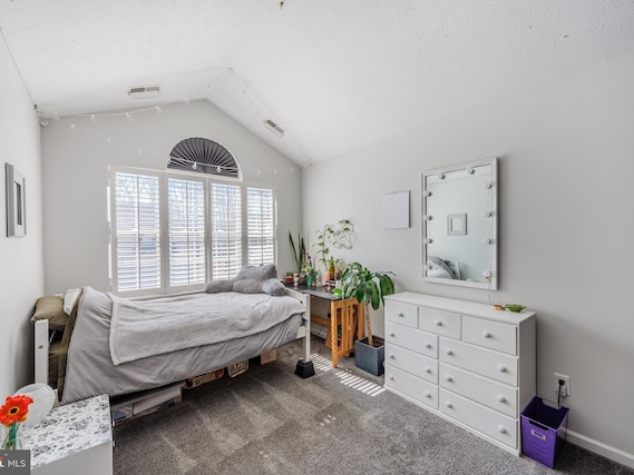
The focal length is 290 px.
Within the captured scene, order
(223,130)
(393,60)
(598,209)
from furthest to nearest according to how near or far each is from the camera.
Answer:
(223,130) → (393,60) → (598,209)

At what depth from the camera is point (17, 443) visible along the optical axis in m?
1.16

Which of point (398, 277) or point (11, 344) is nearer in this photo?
point (11, 344)

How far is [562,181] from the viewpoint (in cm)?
192

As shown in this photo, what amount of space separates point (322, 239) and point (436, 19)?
2.62 metres

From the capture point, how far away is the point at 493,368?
6.19 ft

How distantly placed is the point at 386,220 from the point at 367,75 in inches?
54.4

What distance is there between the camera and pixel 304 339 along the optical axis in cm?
275

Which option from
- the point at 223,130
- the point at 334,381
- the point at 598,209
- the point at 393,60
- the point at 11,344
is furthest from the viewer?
the point at 223,130

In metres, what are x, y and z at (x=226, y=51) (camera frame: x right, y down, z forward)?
(-0.75, -1.53, 2.34)

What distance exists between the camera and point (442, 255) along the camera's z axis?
2.57m

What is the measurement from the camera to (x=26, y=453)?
110 cm

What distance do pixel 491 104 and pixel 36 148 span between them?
12.1 ft

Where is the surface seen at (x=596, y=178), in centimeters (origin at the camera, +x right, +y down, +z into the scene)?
(170, -36, 179)

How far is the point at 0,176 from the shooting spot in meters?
1.42

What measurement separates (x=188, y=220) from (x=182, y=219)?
7cm

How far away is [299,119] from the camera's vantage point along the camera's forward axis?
319 centimetres

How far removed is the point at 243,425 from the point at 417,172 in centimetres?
254

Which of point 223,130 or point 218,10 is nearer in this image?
point 218,10

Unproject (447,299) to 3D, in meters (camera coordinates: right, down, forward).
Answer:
(1.09, 0.52, 2.44)

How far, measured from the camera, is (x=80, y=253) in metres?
2.71

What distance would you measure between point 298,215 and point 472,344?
2846 mm

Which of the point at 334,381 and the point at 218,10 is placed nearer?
the point at 218,10
